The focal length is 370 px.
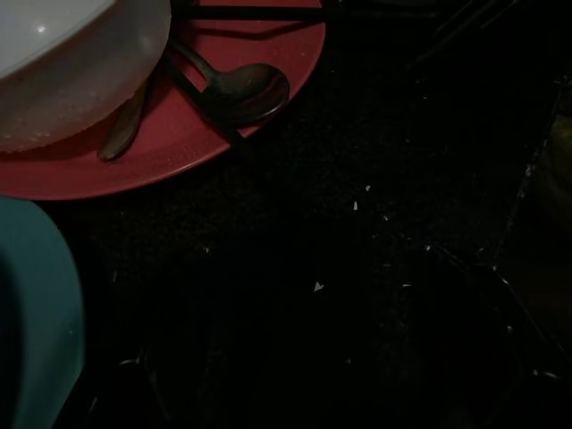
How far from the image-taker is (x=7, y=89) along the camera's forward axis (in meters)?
0.12

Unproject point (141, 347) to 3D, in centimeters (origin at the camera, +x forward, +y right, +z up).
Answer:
(6.8, -2.8, -2.5)

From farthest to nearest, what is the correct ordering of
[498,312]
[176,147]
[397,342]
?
[176,147] → [397,342] → [498,312]

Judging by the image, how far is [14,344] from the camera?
0.371 feet

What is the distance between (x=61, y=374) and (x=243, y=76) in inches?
5.49

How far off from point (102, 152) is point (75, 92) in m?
0.03

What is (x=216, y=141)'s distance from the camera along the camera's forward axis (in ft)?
0.50

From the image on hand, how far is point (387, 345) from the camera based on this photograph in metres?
0.12

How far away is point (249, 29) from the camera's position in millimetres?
204

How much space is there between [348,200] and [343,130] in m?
0.04

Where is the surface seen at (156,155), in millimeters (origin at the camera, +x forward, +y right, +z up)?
(162, -60, 26)

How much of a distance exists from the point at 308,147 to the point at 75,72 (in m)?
0.10

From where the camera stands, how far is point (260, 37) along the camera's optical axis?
0.20m

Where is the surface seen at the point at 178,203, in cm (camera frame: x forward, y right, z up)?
(15.3, -4.7, 0.4)

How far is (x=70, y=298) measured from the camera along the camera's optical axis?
0.392ft

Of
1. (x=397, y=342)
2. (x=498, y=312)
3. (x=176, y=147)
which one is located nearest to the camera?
(x=498, y=312)

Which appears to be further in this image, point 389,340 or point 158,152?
point 158,152

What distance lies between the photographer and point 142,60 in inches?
6.27

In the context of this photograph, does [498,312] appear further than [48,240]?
No

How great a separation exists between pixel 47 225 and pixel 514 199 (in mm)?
181

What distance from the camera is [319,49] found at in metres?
0.18

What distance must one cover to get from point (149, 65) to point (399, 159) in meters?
0.12
